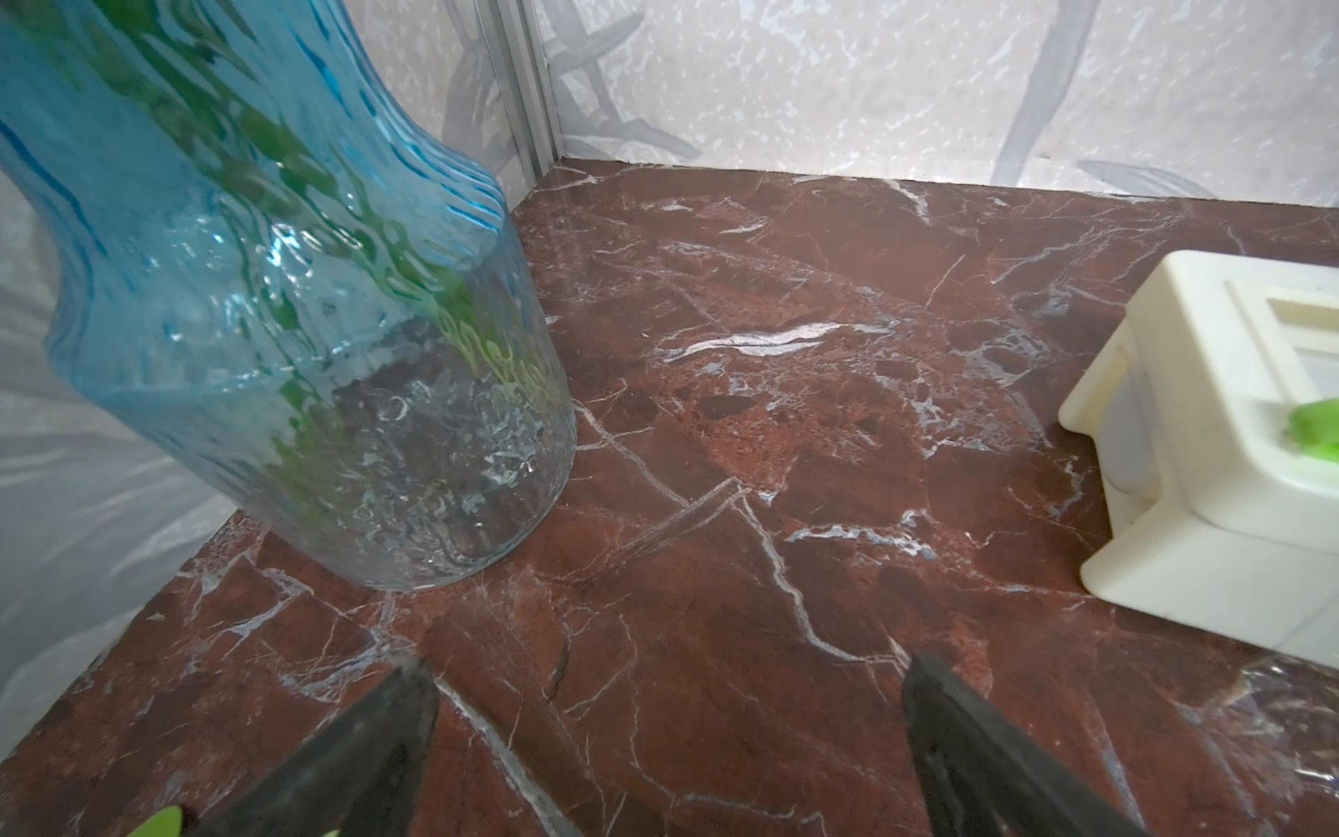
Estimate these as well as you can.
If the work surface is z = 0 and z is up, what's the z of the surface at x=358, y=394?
Approx. 94 mm
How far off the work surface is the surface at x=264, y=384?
Approx. 105 mm
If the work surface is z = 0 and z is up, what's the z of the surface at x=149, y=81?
Approx. 155 mm
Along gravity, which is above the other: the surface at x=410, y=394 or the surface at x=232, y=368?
The surface at x=232, y=368
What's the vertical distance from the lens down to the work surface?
Approx. 178 mm
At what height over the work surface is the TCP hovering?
Approx. 73 mm
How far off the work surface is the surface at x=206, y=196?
Approx. 135 mm
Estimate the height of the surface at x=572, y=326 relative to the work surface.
Approx. 0 mm
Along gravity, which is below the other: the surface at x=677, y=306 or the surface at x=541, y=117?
The surface at x=677, y=306
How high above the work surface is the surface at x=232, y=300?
Approx. 118 mm
